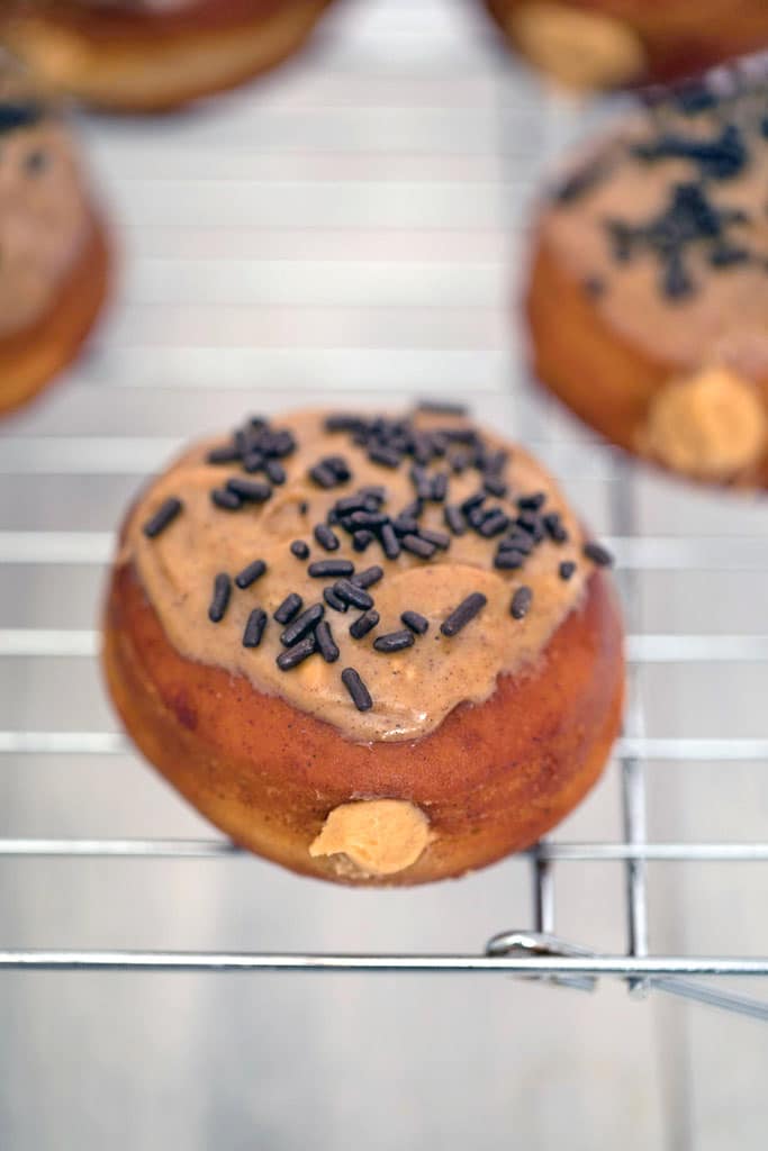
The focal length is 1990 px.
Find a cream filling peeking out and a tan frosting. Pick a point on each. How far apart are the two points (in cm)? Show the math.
Cream filling peeking out: pixel (375, 834), depth: about 31.2 cm
Tan frosting: pixel (400, 588), depth: about 31.9 cm
Gap in the image plane: about 3.9 cm
Depth gap = 31.9 - 31.2 = 0.7 cm
Total distance = sqrt(gap in the image plane^2 + depth gap^2) = sqrt(3.9^2 + 0.7^2) = 4.0 cm
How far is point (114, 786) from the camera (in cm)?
41.4
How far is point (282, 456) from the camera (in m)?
0.34
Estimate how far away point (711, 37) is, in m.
0.42
